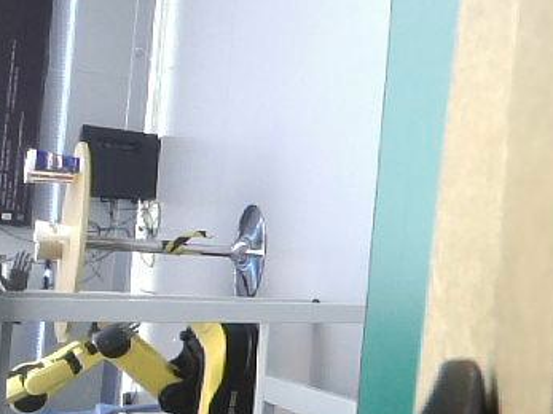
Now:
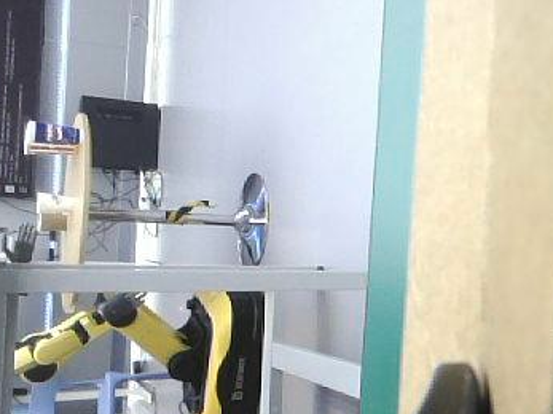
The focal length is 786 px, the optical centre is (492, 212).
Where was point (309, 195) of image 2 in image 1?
[307, 227]
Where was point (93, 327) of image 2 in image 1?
[85, 357]
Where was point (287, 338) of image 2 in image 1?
[281, 371]
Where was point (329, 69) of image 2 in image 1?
[330, 102]
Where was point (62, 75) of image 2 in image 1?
[64, 104]
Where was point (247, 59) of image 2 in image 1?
[249, 91]
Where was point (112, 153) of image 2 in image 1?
[110, 182]
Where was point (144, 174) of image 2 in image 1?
[141, 203]
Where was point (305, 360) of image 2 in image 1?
[298, 395]
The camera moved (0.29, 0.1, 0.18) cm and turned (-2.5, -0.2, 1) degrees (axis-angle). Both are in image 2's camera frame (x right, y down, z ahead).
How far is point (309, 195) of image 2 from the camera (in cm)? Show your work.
Match in image 1: (307, 227)
Lens distortion: small
With the camera's turn undone = (307, 227) rotated by (2.5, 0.2, -1) degrees = (310, 196)
Shift in x = 310 - 309 = 1 px, too small to triangulate
Depth by eye: about 275.1 cm
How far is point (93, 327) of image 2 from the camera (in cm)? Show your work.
Match in image 1: (85, 357)
Lens distortion: too large to triangulate
Depth by eye: about 268.9 cm
